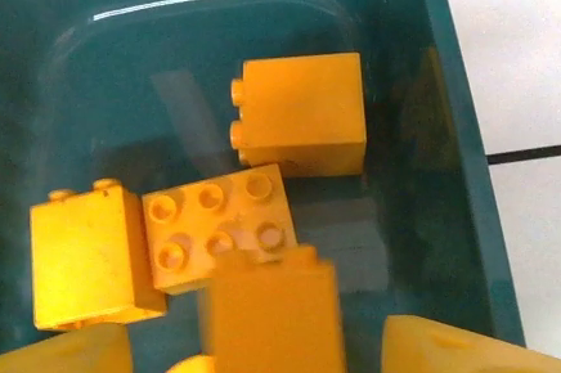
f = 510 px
Q: How far to the left or right of where the gripper is pointing is the blurred yellow brick at pixel (275, 341)?
A: 6 millimeters to the right
Q: How far does the arm still need to advance before the fingertips are even with the blurred yellow brick at pixel (275, 341)?
A: 23 millimeters
